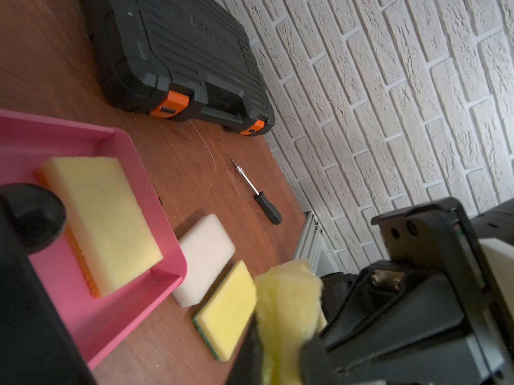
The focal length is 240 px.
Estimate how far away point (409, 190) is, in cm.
66.2
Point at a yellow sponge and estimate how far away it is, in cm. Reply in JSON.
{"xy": [221, 319], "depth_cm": 33.0}
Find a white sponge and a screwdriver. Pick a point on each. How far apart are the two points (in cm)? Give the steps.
White sponge: at (206, 244), depth ≈ 34.8 cm
Screwdriver: at (271, 213), depth ≈ 54.9 cm
Gap in the image plane ≈ 8.6 cm
Depth gap = 54.9 − 34.8 = 20.1 cm
Total distance = √(gap in the image plane² + depth gap²) = √(8.6² + 20.1²) = 21.9 cm
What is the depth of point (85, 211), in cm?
21.1
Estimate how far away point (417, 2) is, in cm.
51.3
